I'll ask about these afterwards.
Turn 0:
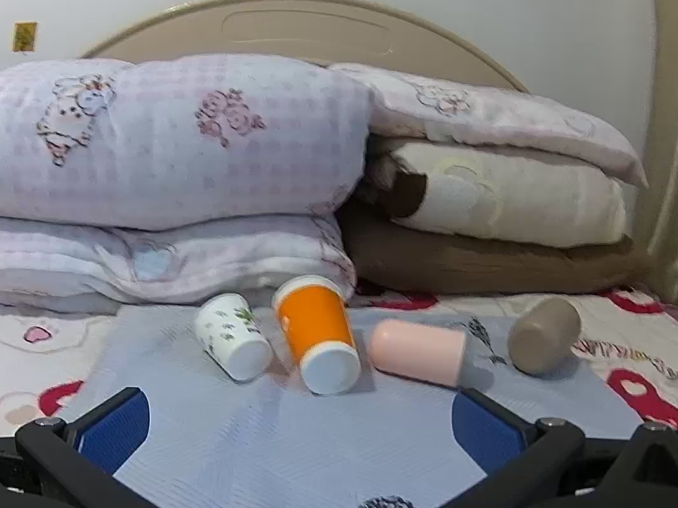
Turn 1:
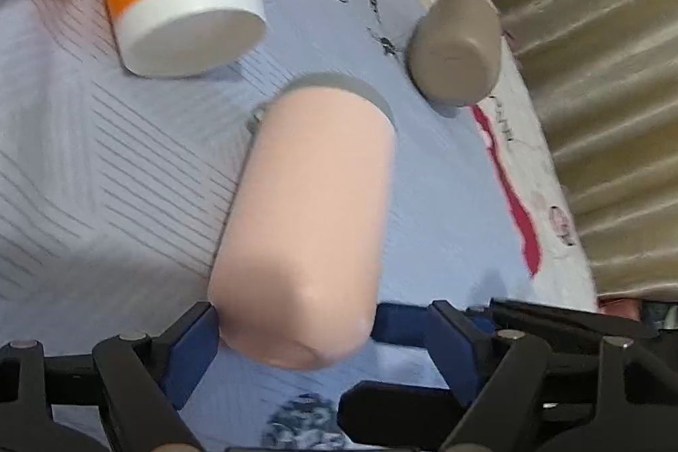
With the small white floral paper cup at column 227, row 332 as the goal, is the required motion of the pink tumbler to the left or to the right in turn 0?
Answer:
Left
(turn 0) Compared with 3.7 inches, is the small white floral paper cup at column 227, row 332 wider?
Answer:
Nope
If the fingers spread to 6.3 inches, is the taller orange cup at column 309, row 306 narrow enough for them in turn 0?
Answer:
Yep
